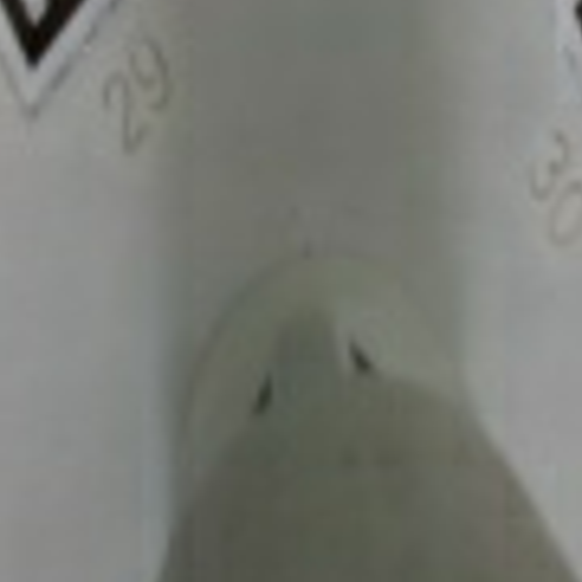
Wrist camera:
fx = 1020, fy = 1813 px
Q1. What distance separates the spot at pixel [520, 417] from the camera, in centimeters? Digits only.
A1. 14.9

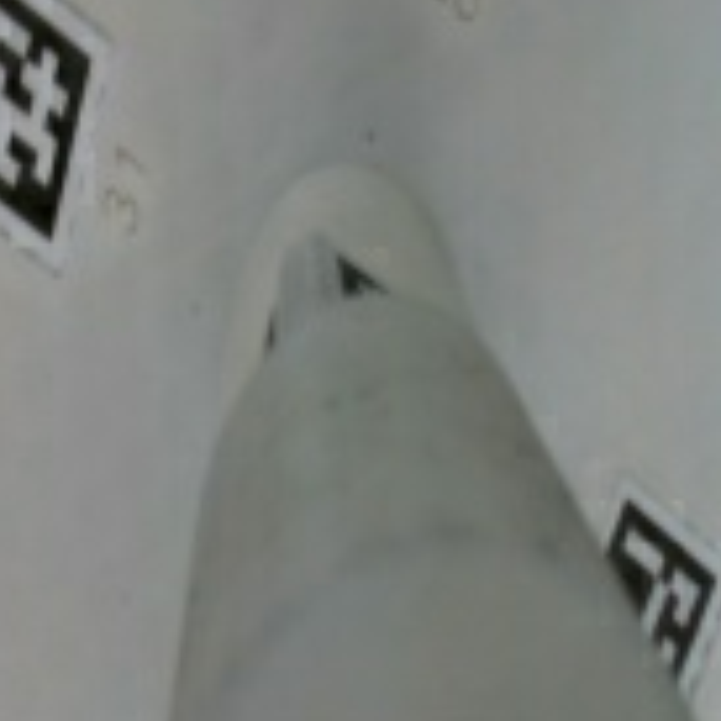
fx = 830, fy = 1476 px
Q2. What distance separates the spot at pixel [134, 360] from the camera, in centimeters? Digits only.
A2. 14.7

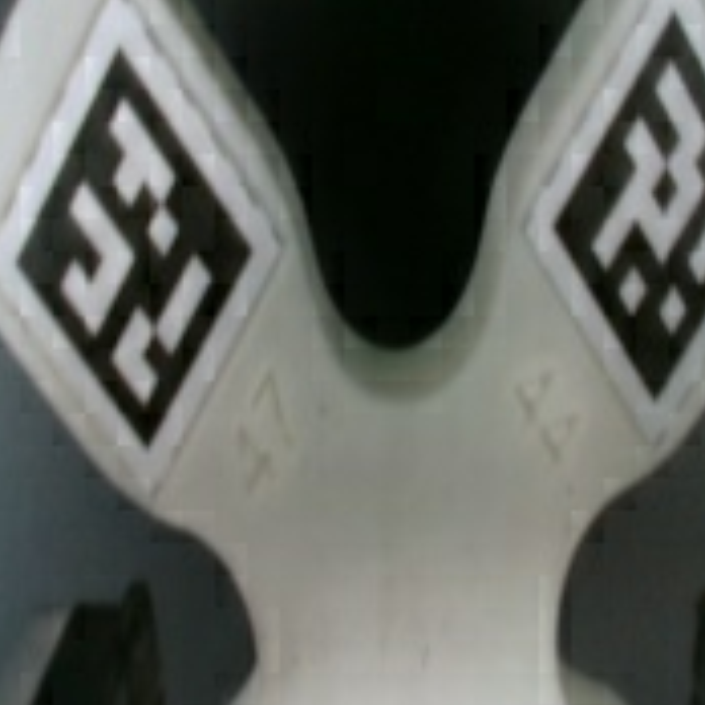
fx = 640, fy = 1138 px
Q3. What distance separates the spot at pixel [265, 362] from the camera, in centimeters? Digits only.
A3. 8.1

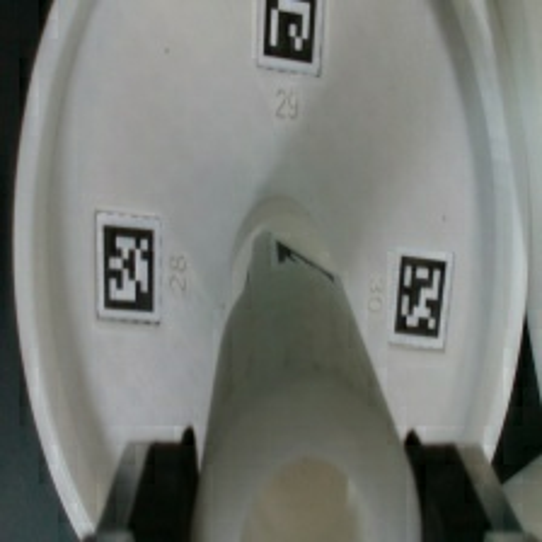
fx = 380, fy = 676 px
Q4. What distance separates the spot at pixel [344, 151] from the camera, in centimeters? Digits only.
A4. 15.8

